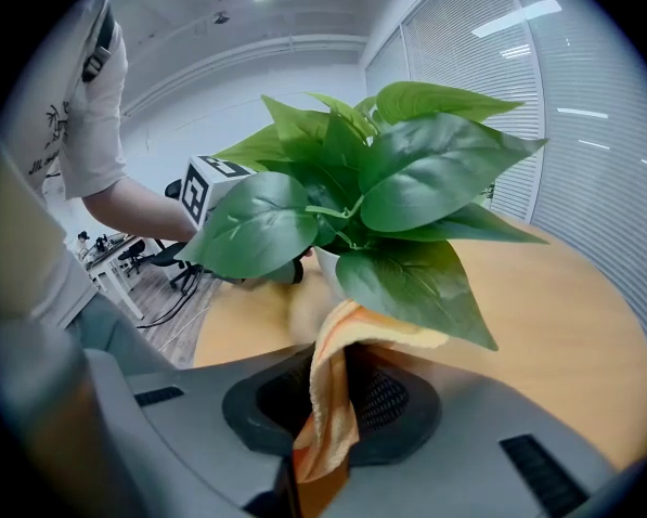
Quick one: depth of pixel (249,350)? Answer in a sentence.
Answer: Pixel (249,350) has a depth from the camera of 16.0 cm.
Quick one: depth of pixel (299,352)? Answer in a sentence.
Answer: Pixel (299,352) has a depth from the camera of 9.0 cm.
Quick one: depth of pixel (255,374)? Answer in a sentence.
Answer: Pixel (255,374) has a depth from the camera of 6.2 cm.
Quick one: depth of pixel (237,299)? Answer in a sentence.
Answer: Pixel (237,299) has a depth from the camera of 23.2 cm.
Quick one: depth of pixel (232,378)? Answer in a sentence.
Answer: Pixel (232,378) has a depth from the camera of 5.8 cm.
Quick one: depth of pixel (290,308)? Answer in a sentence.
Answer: Pixel (290,308) has a depth from the camera of 20.5 cm.
